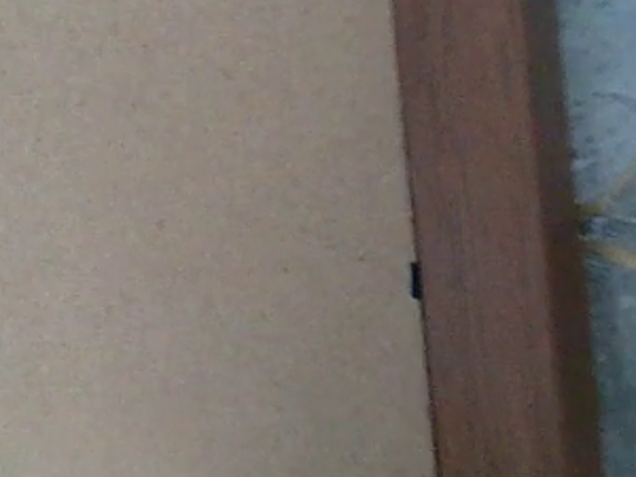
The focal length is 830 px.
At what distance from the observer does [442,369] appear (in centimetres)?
10.0

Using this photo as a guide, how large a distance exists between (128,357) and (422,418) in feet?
0.170

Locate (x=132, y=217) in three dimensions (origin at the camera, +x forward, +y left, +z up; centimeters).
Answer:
(13.5, 2.9, 0.3)

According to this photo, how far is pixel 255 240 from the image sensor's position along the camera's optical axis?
0.123 metres

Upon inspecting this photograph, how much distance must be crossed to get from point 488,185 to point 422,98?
0.015 m

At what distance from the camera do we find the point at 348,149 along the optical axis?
0.115 metres

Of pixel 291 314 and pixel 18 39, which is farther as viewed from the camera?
pixel 18 39

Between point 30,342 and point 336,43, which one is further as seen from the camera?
point 30,342

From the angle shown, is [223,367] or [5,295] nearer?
[223,367]

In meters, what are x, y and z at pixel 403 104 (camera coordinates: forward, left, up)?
(0.104, -0.011, 0.017)

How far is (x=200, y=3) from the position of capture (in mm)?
128

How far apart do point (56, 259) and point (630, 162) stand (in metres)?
0.095

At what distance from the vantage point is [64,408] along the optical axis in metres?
0.143

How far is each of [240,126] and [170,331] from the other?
0.034 metres

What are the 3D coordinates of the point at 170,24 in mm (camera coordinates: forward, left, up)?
(131, 22, 32)

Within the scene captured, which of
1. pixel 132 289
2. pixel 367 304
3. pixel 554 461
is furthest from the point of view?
pixel 132 289

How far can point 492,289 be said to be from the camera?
96 millimetres

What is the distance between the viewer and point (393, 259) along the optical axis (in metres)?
0.111

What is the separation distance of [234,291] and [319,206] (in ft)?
0.063

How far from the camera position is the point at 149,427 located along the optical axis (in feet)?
0.439

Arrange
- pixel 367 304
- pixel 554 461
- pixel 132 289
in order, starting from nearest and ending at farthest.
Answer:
1. pixel 554 461
2. pixel 367 304
3. pixel 132 289

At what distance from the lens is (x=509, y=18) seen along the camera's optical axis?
0.094 metres
